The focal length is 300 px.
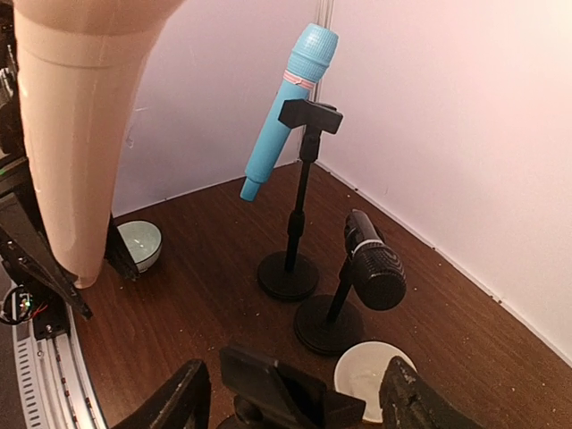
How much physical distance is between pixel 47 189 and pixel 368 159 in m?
0.751

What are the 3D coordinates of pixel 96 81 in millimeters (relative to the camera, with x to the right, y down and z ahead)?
(-40, -27, 50)

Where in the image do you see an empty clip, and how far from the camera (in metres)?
(277, 386), 0.076 metres

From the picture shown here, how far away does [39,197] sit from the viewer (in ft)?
0.255

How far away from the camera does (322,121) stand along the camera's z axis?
343mm

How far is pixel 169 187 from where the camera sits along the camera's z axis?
27.98 inches

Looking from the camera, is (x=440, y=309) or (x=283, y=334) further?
(x=440, y=309)

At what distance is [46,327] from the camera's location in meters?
0.357

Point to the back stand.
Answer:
[299,192]

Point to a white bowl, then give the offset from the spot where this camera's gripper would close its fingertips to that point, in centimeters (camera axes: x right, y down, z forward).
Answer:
(369,375), offset (11.1, 17.7, 28.6)

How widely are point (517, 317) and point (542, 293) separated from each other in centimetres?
8.4

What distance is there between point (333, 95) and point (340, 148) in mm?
151

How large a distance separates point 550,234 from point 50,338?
90.4cm

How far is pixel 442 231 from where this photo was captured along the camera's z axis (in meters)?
0.637

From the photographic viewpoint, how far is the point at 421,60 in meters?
0.552

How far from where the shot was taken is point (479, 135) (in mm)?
507

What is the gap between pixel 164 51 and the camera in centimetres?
53.3

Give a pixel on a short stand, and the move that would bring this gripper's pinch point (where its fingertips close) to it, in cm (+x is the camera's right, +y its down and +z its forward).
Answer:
(332, 323), offset (6.5, 11.8, 35.8)

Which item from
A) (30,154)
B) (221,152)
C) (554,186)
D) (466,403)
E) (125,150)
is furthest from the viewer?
(221,152)

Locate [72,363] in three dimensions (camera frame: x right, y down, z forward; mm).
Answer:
(-329, 228, 337)

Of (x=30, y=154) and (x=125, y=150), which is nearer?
(x=30, y=154)
